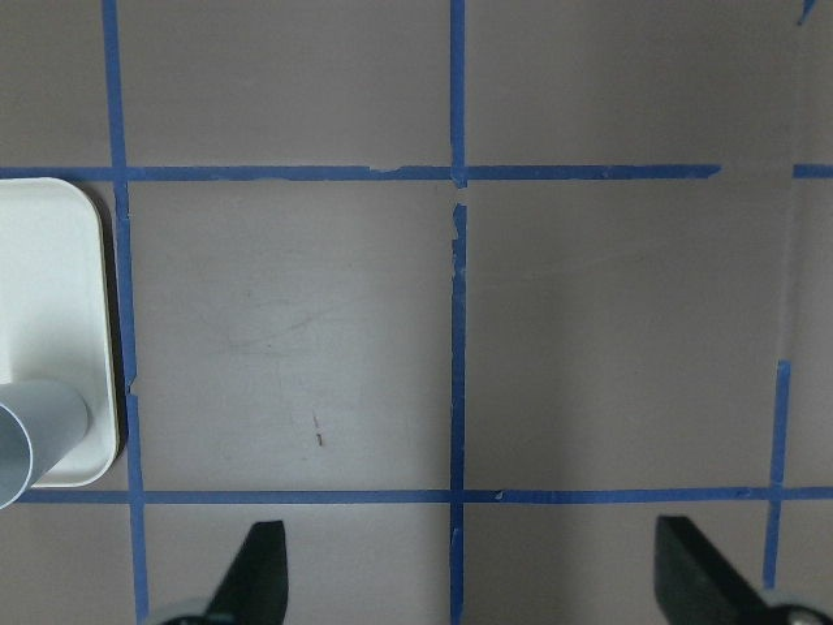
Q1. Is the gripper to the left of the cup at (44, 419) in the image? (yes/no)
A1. no

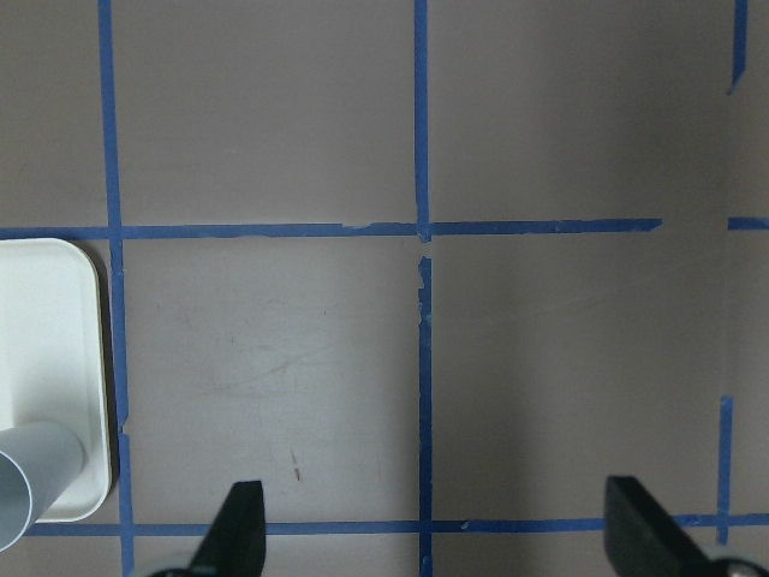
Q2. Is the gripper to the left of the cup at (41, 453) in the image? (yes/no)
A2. no

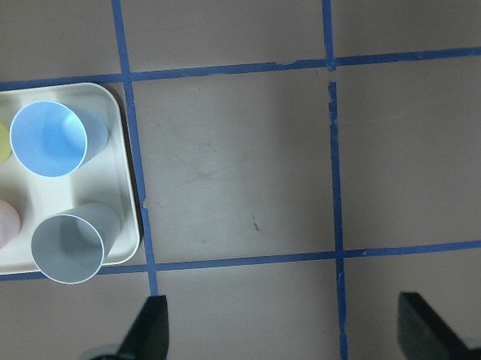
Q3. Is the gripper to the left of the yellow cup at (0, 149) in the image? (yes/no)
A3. no

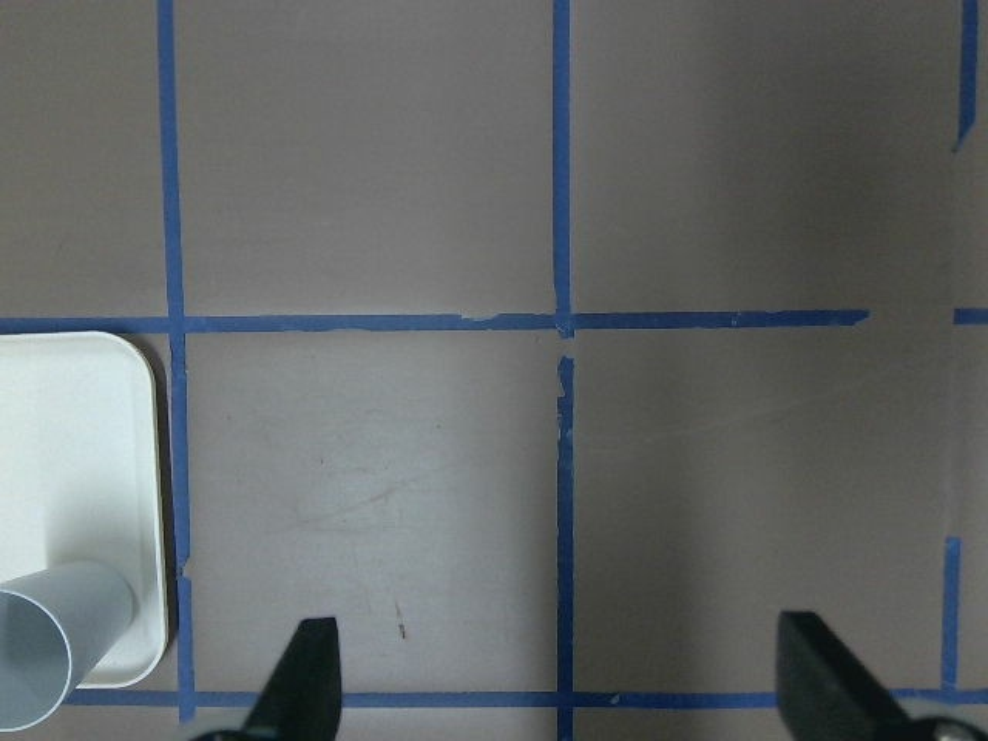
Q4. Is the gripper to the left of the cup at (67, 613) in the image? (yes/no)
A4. no

